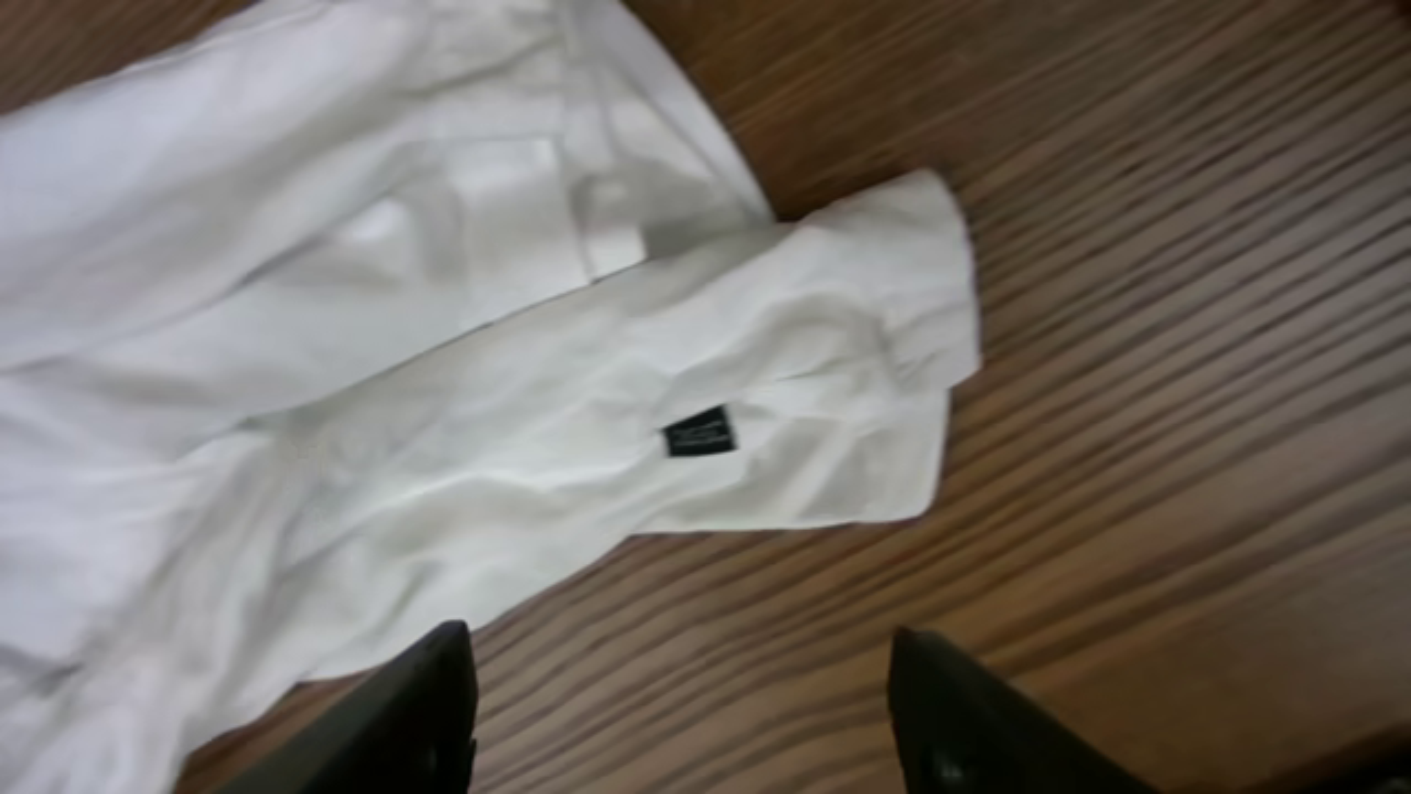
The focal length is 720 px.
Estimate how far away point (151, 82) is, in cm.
16.8
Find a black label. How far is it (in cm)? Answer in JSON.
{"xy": [697, 437], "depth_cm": 16.9}
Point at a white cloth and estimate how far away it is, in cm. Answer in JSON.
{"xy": [345, 387], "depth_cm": 17.1}
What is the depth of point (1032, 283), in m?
0.18
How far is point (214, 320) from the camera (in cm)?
17.0
